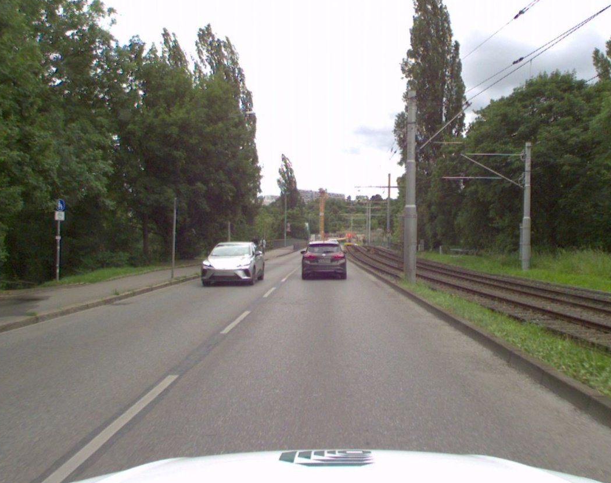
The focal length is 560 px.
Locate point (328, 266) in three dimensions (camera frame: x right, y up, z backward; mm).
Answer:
(885, -919, -21082)

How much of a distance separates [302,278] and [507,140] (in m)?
20.7

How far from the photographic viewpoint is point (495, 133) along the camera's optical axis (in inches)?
1443

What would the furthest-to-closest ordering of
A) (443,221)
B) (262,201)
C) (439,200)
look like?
(262,201) → (443,221) → (439,200)

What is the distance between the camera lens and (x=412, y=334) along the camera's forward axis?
8918mm

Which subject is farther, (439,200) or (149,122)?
(439,200)

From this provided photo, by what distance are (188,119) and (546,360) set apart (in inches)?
992

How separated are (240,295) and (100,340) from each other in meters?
7.07

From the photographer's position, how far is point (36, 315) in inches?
434

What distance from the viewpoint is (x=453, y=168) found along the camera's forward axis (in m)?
49.5

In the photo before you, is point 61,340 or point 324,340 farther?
point 61,340

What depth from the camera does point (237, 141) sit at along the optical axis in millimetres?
34184

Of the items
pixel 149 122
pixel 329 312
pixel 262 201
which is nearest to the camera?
pixel 329 312

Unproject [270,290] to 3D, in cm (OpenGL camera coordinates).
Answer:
(-103, -144, -1690)

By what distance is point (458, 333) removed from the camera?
900 cm

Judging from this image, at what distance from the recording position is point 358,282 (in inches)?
788

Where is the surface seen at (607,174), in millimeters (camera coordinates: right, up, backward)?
(16423, 3609, -30168)

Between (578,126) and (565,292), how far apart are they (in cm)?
1584

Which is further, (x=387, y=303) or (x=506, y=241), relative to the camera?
(x=506, y=241)

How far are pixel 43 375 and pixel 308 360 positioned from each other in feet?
10.1

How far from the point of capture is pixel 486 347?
780 centimetres

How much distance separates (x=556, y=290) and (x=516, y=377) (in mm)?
17719

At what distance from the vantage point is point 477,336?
27.3 ft
